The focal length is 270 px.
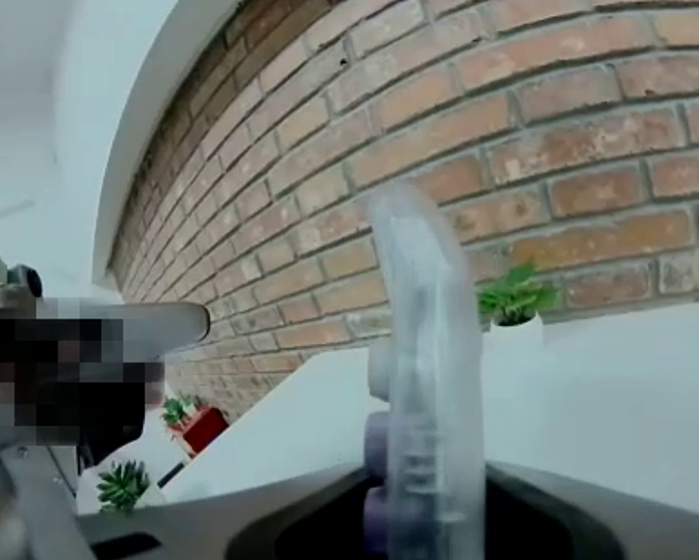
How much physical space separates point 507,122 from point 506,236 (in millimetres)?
134

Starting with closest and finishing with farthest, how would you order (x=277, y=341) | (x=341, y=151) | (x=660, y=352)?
(x=660, y=352)
(x=341, y=151)
(x=277, y=341)

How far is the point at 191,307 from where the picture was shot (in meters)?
0.16

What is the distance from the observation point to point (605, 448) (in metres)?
0.11

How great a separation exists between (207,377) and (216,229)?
0.70m

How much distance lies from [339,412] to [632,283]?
396 mm

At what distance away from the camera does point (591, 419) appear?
13.8 centimetres

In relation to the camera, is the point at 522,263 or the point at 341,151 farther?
the point at 341,151

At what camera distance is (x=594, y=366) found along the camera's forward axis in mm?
182

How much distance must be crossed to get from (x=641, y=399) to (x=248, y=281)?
69.2 centimetres

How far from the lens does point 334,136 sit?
15.74 inches

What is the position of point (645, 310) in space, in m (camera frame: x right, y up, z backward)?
(0.344, -0.022, -0.202)

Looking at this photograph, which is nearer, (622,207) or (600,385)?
(600,385)

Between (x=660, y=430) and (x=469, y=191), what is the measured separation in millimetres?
312

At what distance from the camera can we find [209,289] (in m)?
0.77

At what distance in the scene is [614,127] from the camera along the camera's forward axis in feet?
0.62

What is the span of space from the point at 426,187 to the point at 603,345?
11.22 inches

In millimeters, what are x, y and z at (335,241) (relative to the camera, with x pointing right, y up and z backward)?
(-22, 61, -453)

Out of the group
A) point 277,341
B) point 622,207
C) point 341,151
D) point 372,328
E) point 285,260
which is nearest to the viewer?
point 622,207

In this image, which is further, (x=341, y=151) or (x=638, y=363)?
(x=341, y=151)

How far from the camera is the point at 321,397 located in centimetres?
37.6

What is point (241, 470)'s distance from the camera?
291 mm

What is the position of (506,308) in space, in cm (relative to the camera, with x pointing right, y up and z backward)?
(16.2, -2.7, -25.2)
